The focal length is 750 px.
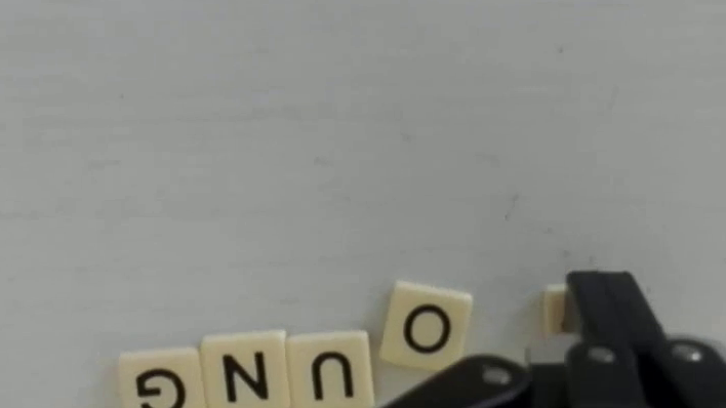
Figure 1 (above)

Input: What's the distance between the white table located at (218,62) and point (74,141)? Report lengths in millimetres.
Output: roughly 36 mm
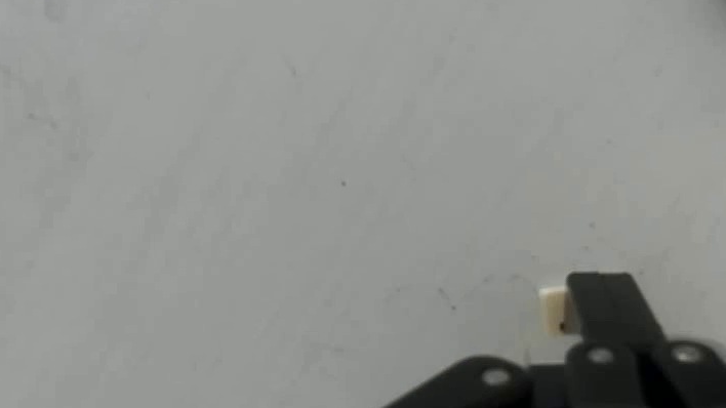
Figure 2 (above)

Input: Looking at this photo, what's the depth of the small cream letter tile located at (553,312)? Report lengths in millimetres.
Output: roughly 171 mm
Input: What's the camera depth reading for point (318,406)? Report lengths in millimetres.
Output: roughly 179 mm
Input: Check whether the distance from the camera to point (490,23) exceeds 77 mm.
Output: yes
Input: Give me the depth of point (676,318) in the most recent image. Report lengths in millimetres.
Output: roughly 168 mm
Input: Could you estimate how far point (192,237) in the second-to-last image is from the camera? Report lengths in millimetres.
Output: roughly 175 mm
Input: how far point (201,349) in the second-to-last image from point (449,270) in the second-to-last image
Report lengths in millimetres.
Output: roughly 59 mm
